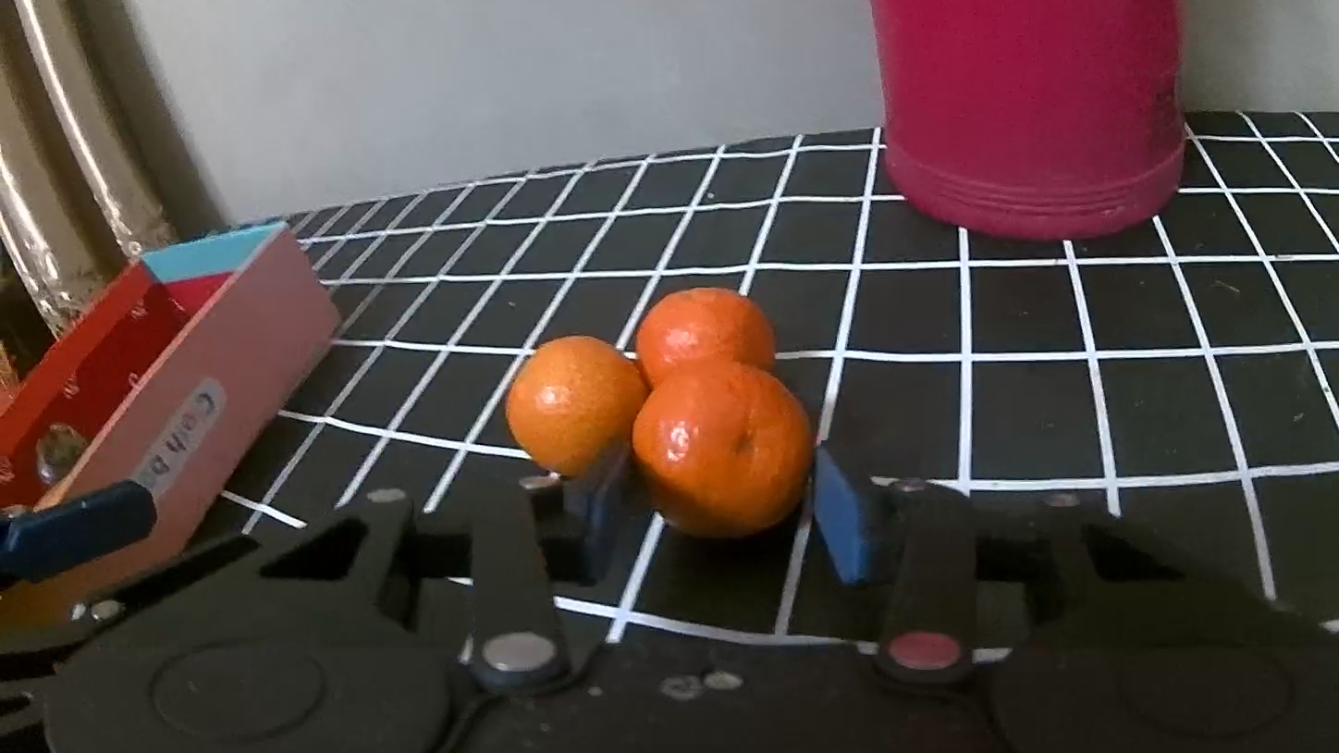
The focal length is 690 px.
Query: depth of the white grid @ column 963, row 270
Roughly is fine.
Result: 23 centimetres
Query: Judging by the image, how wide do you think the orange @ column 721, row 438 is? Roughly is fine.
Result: 4 centimetres
